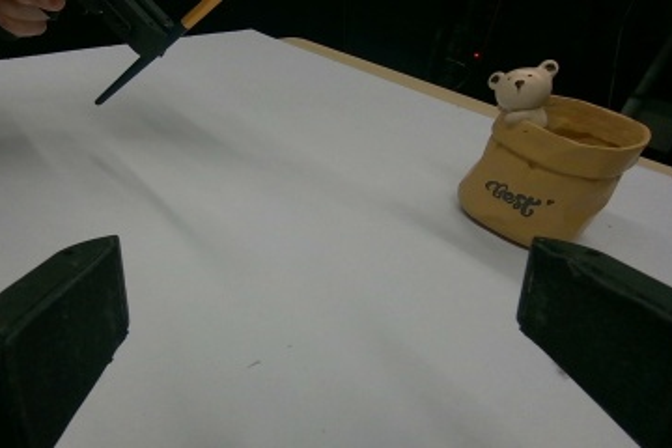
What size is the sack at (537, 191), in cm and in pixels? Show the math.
Actual size: about 9.9 cm
Edges: (510, 240), (587, 103)
Apparent size = sqrt((587 - 510)^2 + (240 - 103)^2) = 157 px
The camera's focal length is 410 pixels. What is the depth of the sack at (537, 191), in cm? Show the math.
Depth = focal length * actual size / apparent size = 410 * 9.9 / 157 = 25.9 cm
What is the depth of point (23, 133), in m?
0.35
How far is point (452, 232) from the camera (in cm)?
27.1
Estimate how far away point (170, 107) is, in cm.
41.5
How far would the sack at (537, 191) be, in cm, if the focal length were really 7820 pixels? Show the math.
Depth = focal length * actual size / apparent size = 7820 * 9.9 / 157 = 493.1 cm
